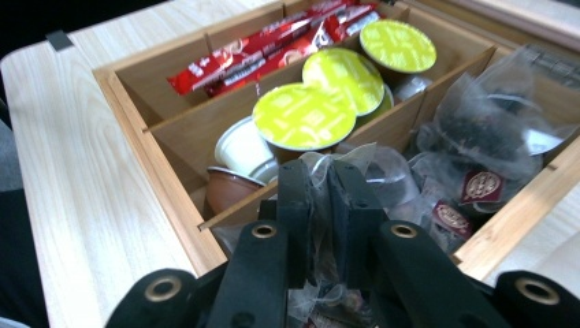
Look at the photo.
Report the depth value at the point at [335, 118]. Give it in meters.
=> 0.149
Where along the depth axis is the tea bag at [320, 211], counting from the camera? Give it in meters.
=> 0.091
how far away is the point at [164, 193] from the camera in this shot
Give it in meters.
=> 0.134
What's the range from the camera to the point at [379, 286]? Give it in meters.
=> 0.070
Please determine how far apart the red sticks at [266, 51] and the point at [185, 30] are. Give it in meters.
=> 0.219
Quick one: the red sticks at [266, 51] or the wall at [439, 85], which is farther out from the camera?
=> red sticks
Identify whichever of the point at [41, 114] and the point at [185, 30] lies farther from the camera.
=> point at [185, 30]
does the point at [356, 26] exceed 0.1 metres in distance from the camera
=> yes
